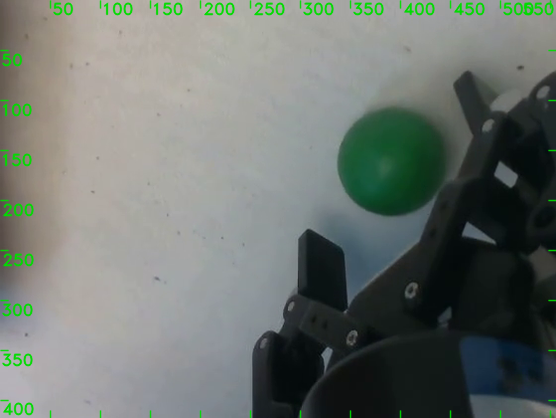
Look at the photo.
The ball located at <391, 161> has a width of 43 mm.
